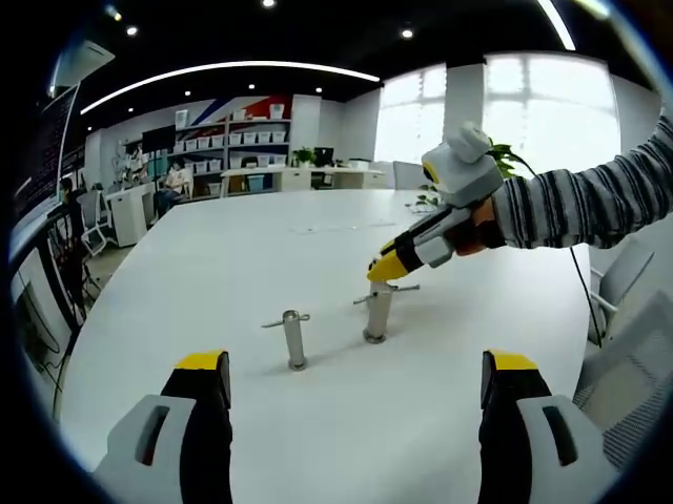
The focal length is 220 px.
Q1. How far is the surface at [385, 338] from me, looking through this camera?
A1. 0.23 m

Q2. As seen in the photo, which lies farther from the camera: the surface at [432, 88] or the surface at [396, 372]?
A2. The surface at [432, 88]

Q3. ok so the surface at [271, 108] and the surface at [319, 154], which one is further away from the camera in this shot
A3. The surface at [271, 108]

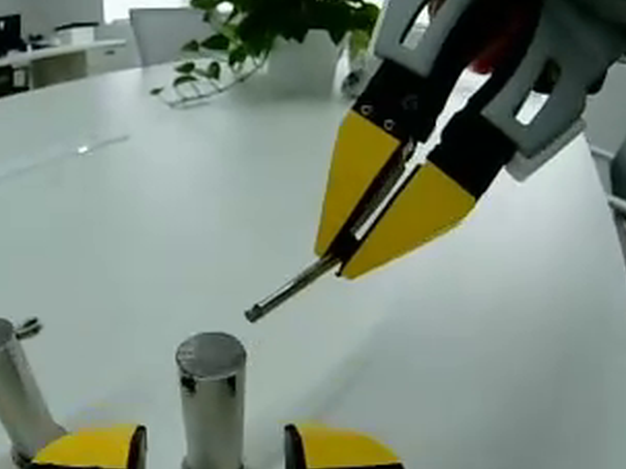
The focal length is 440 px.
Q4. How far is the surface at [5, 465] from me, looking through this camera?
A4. 0.12 m

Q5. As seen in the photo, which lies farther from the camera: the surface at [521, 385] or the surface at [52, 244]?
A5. The surface at [52, 244]

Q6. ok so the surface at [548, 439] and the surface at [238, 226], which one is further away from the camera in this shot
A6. The surface at [238, 226]

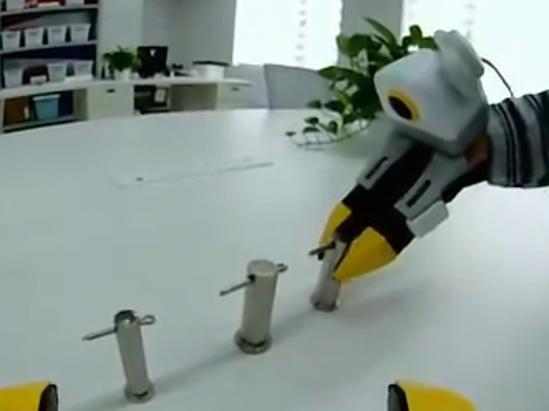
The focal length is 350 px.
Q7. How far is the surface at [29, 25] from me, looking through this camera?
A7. 3.51 m

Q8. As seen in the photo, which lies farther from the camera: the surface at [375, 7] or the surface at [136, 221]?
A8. The surface at [375, 7]

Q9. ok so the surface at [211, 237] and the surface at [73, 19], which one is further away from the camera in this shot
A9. The surface at [73, 19]

